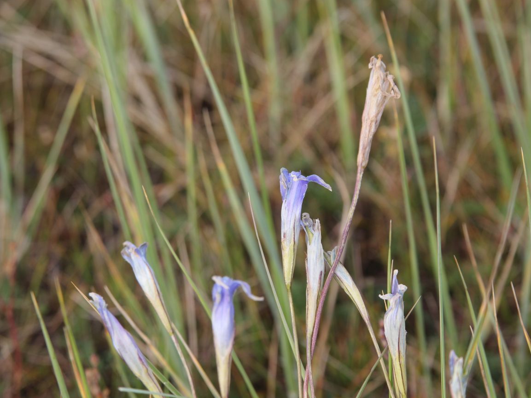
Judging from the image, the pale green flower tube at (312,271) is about 4.1 centimeters long.
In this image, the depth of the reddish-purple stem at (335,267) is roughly 26.9 centimeters.
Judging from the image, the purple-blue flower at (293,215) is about 3.4 centimeters long.
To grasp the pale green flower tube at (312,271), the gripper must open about 0.5 centimeters.
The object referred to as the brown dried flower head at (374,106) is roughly 3.4 centimeters long.
